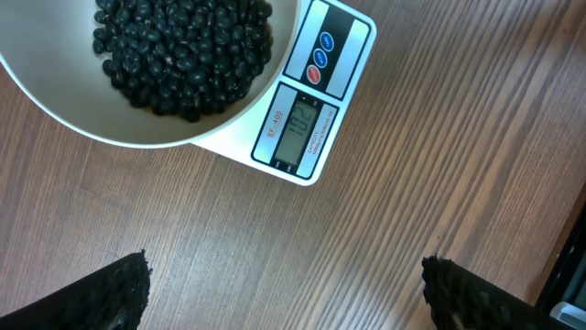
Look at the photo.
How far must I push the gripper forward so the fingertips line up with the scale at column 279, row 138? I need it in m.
0.165 metres
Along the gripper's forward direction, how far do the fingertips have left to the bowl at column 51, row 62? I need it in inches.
4.7 inches
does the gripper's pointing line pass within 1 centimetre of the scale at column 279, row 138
No
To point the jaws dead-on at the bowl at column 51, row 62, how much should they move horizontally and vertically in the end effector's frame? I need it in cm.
Left by 14.8 centimetres, then up by 5.0 centimetres
